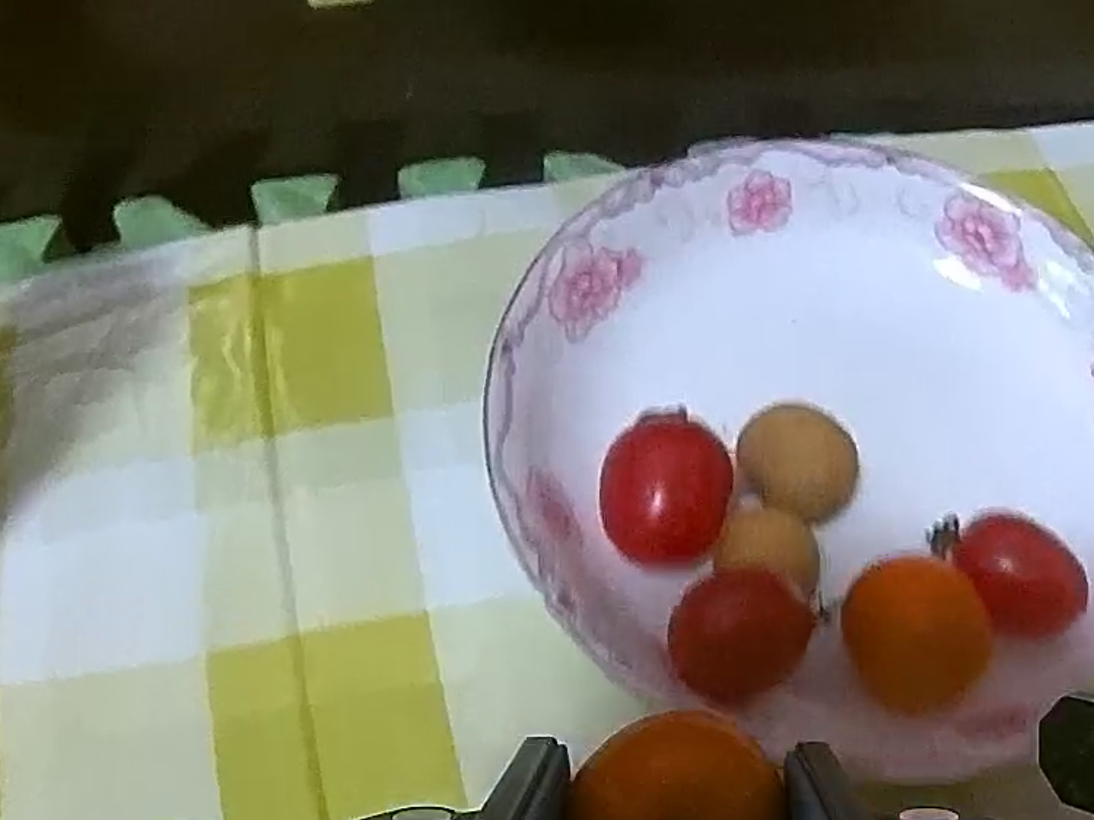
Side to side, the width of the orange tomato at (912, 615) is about 1.2 inches.
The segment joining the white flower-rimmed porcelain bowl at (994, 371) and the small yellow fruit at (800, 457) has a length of 3.1 inches.
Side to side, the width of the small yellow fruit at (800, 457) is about 1.1 inches.
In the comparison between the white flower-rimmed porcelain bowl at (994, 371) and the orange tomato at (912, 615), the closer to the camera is the orange tomato.
